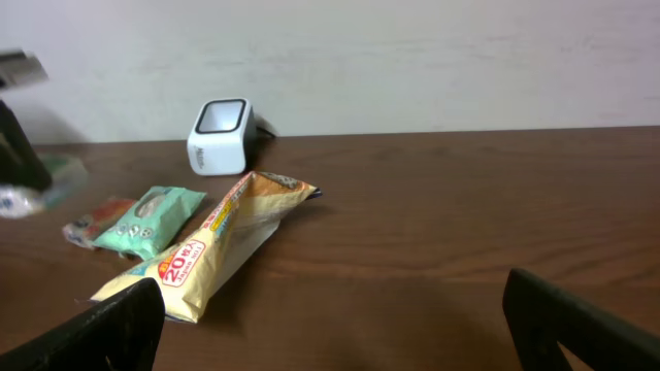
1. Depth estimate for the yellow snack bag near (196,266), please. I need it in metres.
~0.25 metres
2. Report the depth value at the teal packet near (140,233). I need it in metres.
~0.36 metres
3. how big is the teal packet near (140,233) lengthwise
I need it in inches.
~4 inches
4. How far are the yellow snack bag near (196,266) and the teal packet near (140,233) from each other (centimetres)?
~15 centimetres
